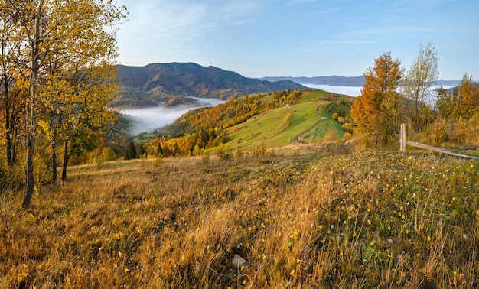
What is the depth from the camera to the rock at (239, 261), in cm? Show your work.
Edge pixels: (233, 255), (246, 264)
Actual size across the line of sight ≈ 28.9 cm
Size in pixels = √((246 − 233)² + (264 − 255)²) = 16 px
Focal length ≈ 230 px
Distance from the camera = focal length × actual size / size in pixels = 230 × 28.9 / 16 = 415.4 cm
